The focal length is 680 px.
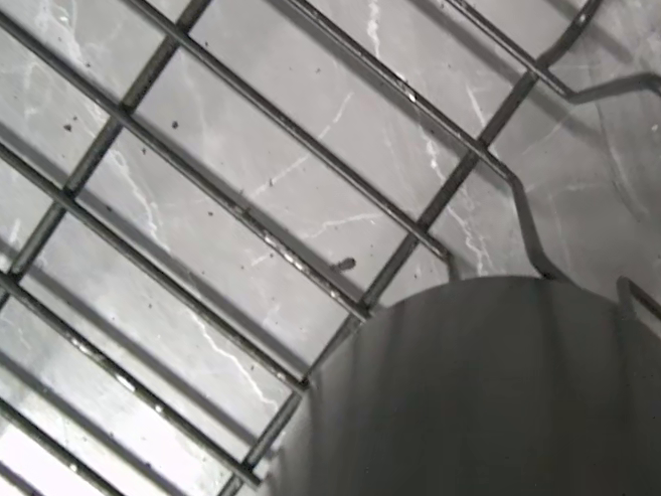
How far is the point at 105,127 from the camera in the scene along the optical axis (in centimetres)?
21.6

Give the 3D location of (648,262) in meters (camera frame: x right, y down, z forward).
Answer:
(0.094, 0.004, 0.184)

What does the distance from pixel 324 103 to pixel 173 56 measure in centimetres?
4.4

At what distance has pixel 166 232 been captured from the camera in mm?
214

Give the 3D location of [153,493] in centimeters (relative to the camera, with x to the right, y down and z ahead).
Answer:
(-4.8, 6.8, 22.0)

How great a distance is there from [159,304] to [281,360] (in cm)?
3.9

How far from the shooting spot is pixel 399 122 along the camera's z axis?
0.646 ft

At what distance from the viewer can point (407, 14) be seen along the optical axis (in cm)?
19.5

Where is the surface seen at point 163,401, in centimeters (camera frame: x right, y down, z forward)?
(-4.5, 4.2, 21.7)

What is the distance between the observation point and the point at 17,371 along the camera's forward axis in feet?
0.742

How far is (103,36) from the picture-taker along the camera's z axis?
21.5 centimetres

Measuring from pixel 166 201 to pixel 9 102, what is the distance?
51 mm

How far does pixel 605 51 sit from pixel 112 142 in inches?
5.67

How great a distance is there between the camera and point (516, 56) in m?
0.188

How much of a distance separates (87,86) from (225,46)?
0.040 meters

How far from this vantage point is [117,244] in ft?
0.710

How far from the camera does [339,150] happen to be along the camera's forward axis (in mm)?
201

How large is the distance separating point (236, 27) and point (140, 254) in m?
0.067
